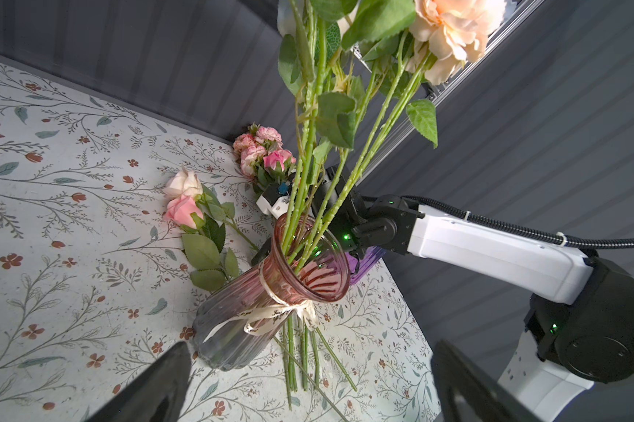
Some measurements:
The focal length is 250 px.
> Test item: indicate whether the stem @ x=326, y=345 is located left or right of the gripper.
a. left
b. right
b
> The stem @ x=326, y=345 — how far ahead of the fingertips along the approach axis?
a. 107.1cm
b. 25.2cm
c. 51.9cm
b
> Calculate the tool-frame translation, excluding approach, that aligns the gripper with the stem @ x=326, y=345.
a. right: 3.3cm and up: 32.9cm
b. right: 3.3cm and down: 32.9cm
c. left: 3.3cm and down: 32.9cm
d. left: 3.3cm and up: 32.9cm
b
